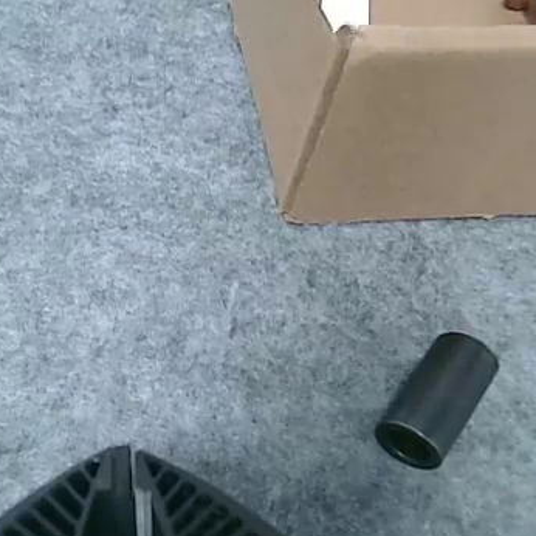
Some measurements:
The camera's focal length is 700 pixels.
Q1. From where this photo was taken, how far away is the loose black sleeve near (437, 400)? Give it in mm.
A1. Its depth is about 176 mm.

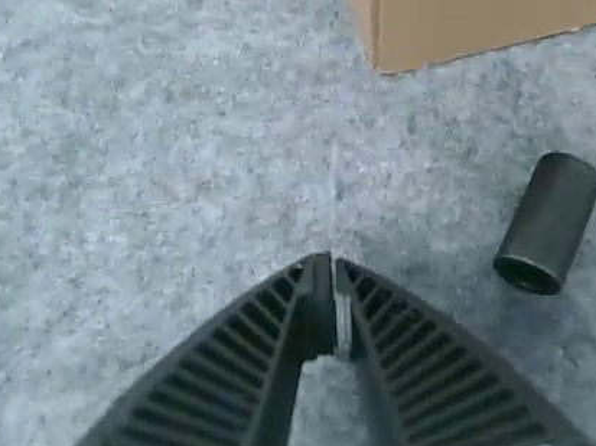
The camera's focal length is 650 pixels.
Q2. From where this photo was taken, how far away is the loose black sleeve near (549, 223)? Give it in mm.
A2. Its depth is about 164 mm.

